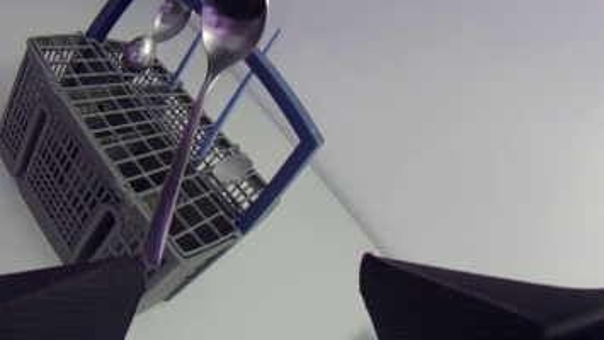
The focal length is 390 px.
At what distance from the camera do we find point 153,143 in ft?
0.891

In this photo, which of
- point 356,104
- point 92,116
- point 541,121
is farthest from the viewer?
point 356,104

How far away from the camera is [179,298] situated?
337 mm

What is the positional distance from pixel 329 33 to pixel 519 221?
528mm

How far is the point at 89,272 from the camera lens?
65 mm

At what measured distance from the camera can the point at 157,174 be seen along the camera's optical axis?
0.808ft

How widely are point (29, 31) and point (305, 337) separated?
0.548m

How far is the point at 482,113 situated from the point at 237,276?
0.523 meters

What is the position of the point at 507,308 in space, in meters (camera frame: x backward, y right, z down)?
(-0.051, 0.032, 0.021)

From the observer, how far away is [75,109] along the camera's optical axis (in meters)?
0.227

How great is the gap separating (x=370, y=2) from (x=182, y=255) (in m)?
0.659

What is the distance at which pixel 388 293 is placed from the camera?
9.1cm

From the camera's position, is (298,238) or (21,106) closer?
(21,106)

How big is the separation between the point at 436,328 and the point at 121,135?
0.813ft

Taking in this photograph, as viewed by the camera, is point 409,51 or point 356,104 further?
point 356,104

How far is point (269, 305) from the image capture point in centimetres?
42.2

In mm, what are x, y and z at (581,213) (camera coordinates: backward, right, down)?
(-596, 537, 83)

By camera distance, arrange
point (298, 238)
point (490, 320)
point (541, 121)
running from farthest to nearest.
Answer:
point (541, 121) → point (298, 238) → point (490, 320)

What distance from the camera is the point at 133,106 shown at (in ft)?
0.916

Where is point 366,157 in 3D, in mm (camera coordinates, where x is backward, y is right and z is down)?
(-755, 127, -25)

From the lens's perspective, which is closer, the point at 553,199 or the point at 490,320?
the point at 490,320

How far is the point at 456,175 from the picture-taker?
0.691 m
